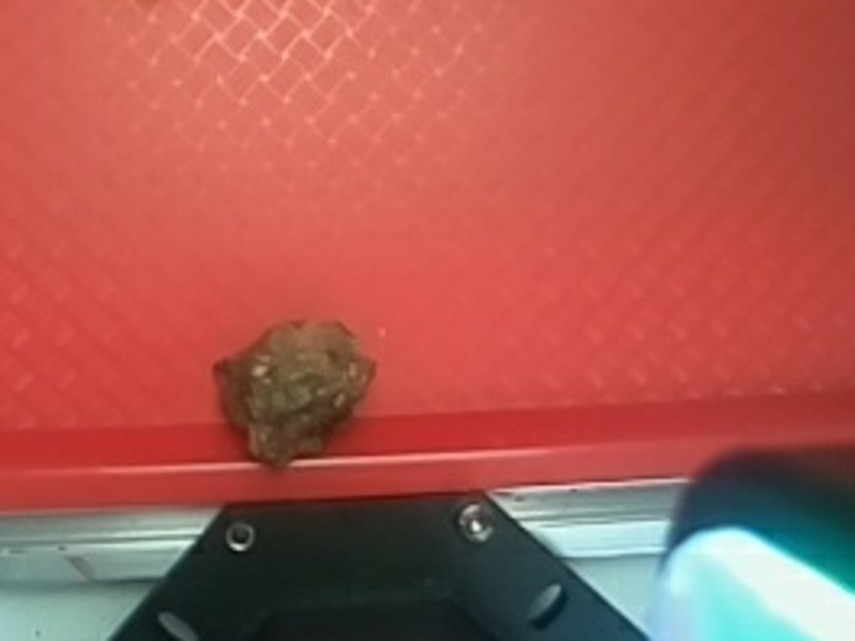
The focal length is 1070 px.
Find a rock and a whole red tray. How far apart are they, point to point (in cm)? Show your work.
Rock: pixel (293, 390), depth ≈ 25.1 cm
Whole red tray: pixel (273, 471), depth ≈ 26.3 cm
Offset in the image plane ≈ 2.2 cm
Depth offset = 26.3 - 25.1 = 1.2 cm
Straight-line distance = sqrt(offset in the image plane^2 + depth offset^2) = sqrt(2.2^2 + 1.2^2) = 2.5 cm
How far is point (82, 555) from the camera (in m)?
0.275
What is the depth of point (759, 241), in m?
0.284
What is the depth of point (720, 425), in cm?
27.5
